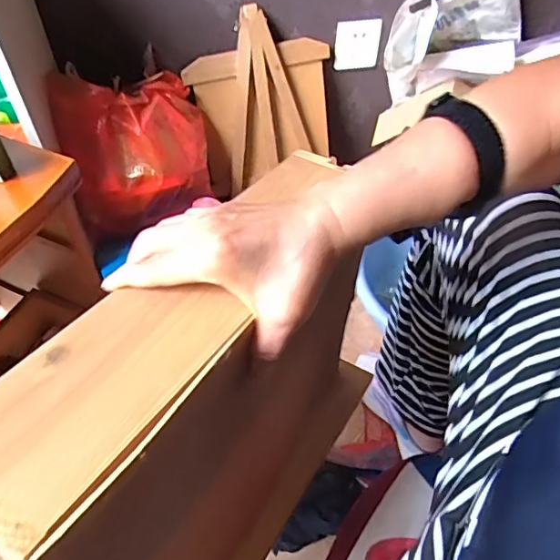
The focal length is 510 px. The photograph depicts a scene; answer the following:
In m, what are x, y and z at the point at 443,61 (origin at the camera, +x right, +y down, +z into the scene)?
(0.335, -0.446, 1.082)

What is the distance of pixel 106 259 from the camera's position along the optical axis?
3.248 ft

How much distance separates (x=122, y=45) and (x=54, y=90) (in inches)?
6.80

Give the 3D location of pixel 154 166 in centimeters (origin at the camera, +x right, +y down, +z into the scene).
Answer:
(-22.5, -20.1, 90.9)

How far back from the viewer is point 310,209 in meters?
0.32

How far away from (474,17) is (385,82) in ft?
0.65

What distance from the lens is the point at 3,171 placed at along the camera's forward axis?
1.632 ft

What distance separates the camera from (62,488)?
0.723 ft

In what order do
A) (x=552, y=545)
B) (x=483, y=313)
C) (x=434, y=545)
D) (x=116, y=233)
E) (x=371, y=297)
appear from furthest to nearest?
(x=116, y=233) → (x=371, y=297) → (x=483, y=313) → (x=434, y=545) → (x=552, y=545)

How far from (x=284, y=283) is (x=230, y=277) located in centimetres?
3.2

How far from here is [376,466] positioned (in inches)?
30.85

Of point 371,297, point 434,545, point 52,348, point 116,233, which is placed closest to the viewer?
point 52,348

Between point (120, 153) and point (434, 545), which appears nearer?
point (434, 545)

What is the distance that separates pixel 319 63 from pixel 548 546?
969mm

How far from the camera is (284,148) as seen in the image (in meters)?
1.09

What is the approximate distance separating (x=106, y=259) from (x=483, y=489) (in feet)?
2.68

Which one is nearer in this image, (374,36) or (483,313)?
(483,313)

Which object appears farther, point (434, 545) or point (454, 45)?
point (454, 45)

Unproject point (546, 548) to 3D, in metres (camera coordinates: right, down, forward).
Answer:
(0.122, 0.123, 0.228)

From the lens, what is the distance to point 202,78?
974 mm

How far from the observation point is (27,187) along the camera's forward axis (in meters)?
0.53

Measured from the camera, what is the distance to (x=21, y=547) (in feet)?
0.65

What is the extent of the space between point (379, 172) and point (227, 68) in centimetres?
75.7
